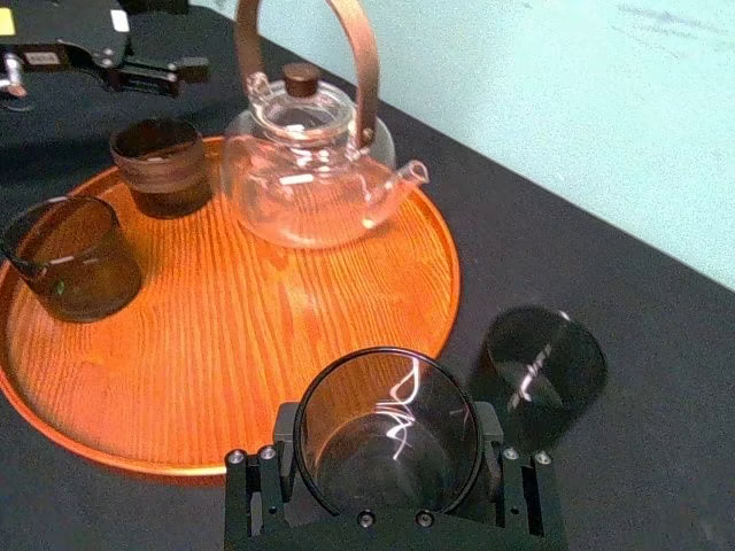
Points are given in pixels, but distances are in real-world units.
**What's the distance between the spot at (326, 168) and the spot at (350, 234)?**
approx 5.4 centimetres

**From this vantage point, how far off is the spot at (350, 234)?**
I'd estimate 34.5 centimetres.

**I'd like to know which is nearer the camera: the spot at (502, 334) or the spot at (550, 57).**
The nearer one is the spot at (502, 334).

